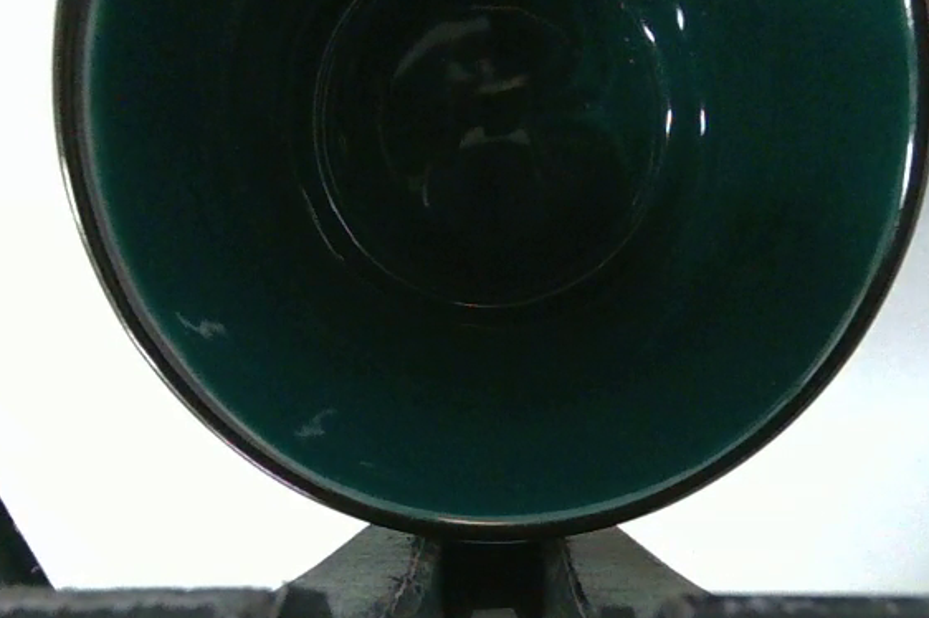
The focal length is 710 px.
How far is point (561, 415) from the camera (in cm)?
12.0
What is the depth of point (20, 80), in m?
0.229
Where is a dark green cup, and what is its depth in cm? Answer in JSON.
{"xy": [498, 217], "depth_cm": 15.3}
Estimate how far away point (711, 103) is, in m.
0.134
